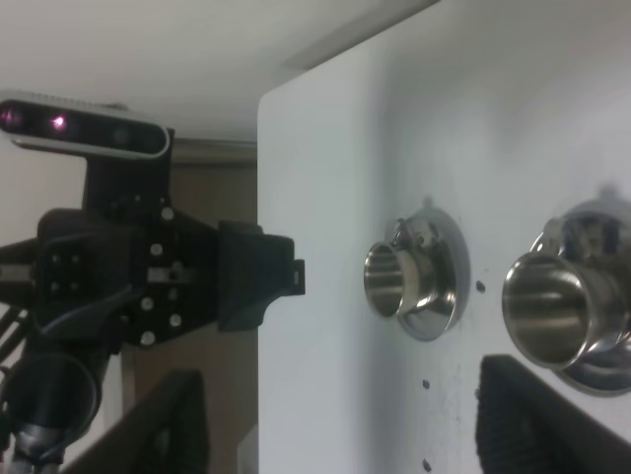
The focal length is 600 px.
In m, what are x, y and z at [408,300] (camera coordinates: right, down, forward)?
(0.063, 0.043, 0.421)

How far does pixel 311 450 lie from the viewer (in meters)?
0.664

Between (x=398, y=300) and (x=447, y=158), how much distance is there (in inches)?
4.21

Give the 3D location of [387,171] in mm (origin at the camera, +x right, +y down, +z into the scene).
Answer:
(58, -56, 500)

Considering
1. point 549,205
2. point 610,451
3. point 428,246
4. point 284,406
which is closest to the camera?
point 610,451

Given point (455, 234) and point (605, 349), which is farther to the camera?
point (455, 234)

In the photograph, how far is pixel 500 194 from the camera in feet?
1.246

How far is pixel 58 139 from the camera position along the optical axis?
0.244 m

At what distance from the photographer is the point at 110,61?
2.084 ft

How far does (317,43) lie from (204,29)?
0.110 m

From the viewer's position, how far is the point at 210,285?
0.280 meters

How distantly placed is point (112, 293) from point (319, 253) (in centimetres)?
40.0

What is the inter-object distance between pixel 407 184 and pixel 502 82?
12.0 cm

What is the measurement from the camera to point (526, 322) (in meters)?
0.311

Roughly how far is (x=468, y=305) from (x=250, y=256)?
19.2cm

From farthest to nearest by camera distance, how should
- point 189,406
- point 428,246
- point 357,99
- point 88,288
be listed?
point 357,99, point 428,246, point 88,288, point 189,406

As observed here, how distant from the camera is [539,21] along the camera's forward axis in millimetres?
348

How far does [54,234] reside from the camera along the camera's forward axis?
0.235 meters

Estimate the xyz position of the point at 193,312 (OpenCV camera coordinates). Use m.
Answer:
(-0.057, 0.034, 0.278)

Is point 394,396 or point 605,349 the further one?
point 394,396

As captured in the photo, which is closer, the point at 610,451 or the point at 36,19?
the point at 610,451

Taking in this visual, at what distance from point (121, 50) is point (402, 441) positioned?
1.488 feet

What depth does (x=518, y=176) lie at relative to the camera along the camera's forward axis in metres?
0.365
